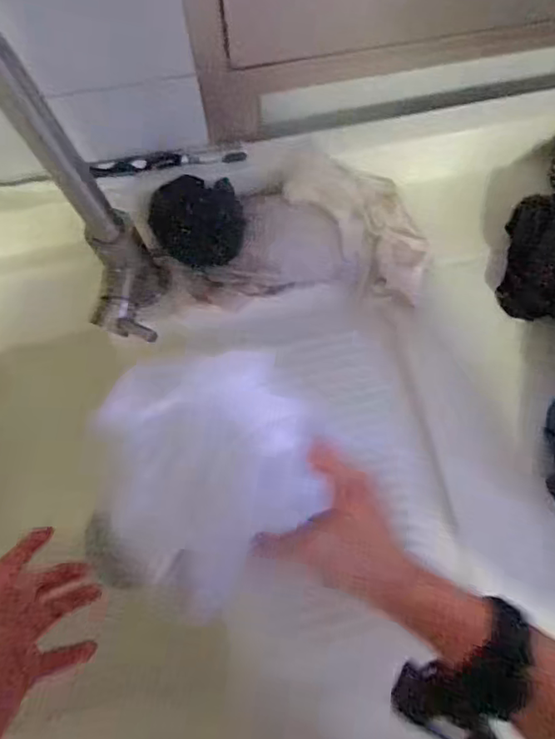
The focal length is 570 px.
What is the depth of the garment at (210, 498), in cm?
38.8
